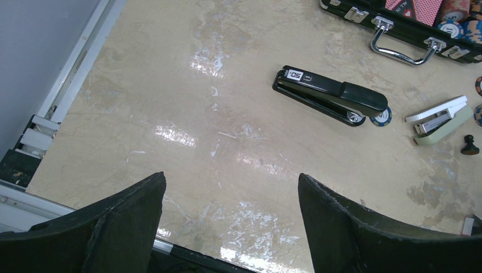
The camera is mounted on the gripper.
End to end, the stapler at (345,100) spans about 14 centimetres.
Looking through the camera, the stapler at (345,100) is about 32 centimetres away.
